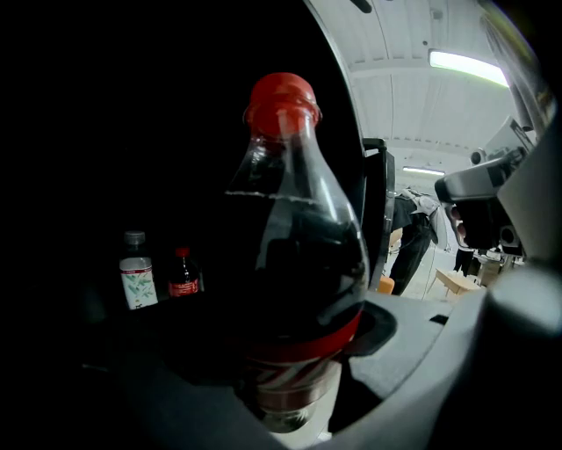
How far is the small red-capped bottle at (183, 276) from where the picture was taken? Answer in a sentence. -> The depth of the small red-capped bottle at (183, 276) is 20.0 centimeters.
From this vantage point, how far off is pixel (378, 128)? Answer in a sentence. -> Pixel (378, 128) sits 198.0 centimeters from the camera.
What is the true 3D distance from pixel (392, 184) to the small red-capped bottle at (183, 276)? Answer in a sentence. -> The 3D distance between pixel (392, 184) and the small red-capped bottle at (183, 276) comes to 40.9 centimeters.
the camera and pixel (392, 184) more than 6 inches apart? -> Yep
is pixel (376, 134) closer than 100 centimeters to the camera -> Nope
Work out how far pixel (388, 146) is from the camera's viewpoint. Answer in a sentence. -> From the lens, pixel (388, 146) is about 235.0 centimeters away.
